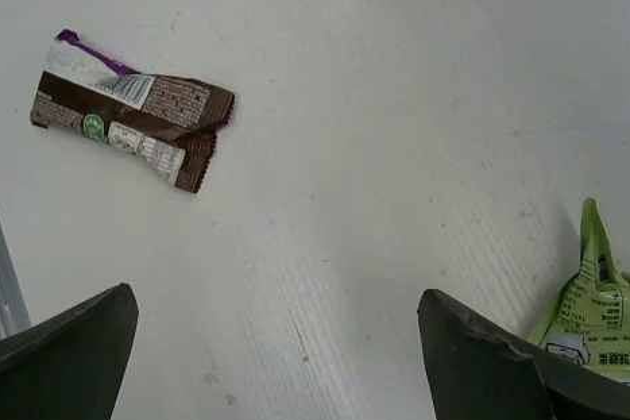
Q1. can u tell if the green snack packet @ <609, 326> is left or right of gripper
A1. right

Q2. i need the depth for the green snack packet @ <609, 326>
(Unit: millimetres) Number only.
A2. 215

